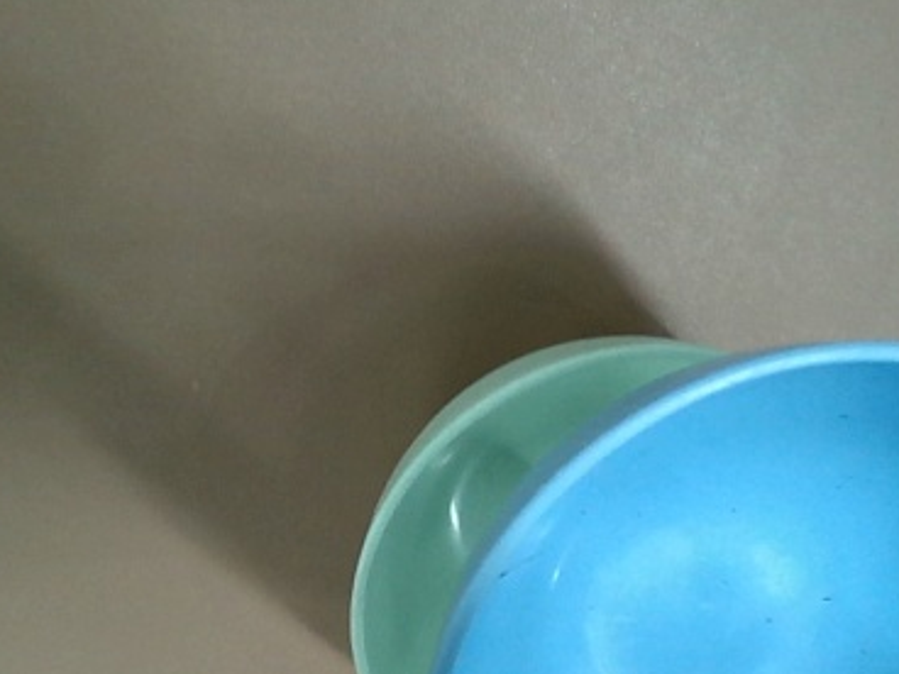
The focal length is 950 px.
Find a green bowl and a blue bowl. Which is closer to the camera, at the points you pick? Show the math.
Green bowl: pixel (445, 514), depth ≈ 26.2 cm
Blue bowl: pixel (848, 648), depth ≈ 19.0 cm
Depths: 19.0 < 26.2
Answer: blue bowl
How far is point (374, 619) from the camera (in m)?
0.251
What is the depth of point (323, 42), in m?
0.227
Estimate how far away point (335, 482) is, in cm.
26.8
